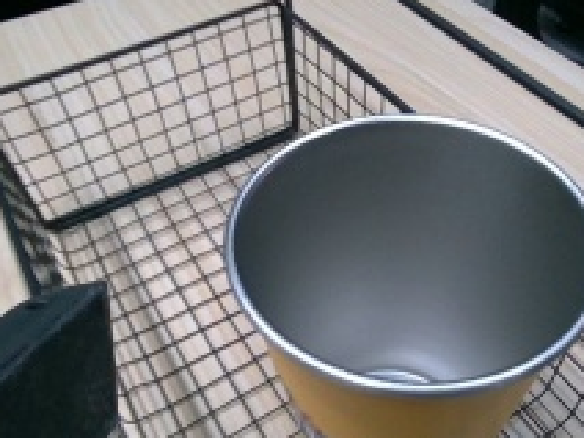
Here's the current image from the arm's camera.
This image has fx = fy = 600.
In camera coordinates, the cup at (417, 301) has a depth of 20.8 centimetres.
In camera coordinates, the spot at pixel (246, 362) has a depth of 24.5 centimetres.
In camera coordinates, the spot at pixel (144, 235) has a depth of 30.2 centimetres.
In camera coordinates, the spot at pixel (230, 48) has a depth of 41.9 centimetres.
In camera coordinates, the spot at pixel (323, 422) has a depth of 13.9 centimetres.
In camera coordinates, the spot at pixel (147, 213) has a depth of 31.2 centimetres.
